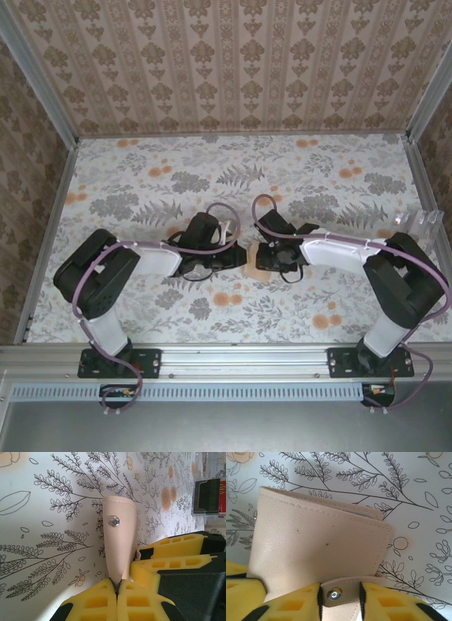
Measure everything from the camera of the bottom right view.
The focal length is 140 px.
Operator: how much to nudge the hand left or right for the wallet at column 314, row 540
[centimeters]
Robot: 1.6 cm to the left.
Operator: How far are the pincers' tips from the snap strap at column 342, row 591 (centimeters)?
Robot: 0.5 cm.
